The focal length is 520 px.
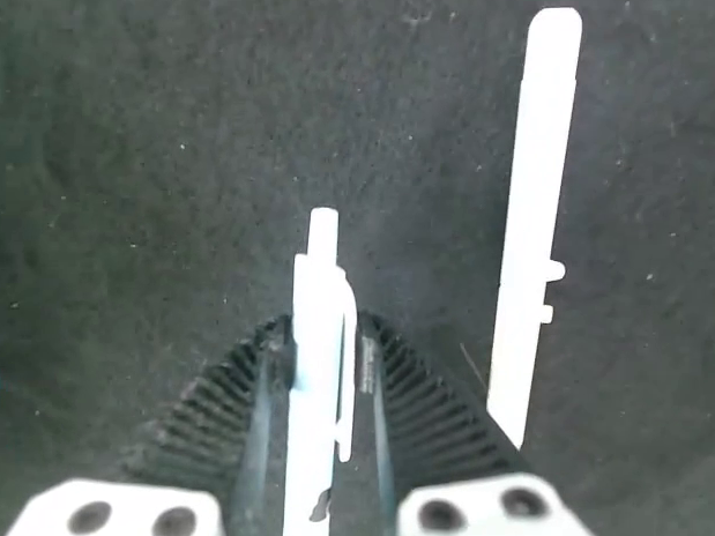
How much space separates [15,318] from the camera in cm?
16.6

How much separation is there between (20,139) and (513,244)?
5.44 inches

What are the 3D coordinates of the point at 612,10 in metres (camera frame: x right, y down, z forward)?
(0.060, -0.061, 0.123)

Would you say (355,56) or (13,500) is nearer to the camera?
(355,56)

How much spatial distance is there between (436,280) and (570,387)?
6.0 centimetres

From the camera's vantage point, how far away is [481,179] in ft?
0.462

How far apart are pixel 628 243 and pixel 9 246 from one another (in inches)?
7.07

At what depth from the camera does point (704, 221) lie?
0.472 ft

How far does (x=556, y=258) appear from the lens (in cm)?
15.1

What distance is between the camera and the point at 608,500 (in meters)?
0.192

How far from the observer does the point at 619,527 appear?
0.649 ft

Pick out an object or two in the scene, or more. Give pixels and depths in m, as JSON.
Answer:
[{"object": "white pen", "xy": [322, 270], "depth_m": 0.120}]

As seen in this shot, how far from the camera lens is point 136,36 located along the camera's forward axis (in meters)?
0.129

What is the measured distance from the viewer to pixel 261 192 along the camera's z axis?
145mm

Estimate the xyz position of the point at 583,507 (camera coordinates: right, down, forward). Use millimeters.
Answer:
(84, 89, 193)

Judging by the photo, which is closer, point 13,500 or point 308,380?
point 308,380

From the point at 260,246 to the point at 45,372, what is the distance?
0.088m
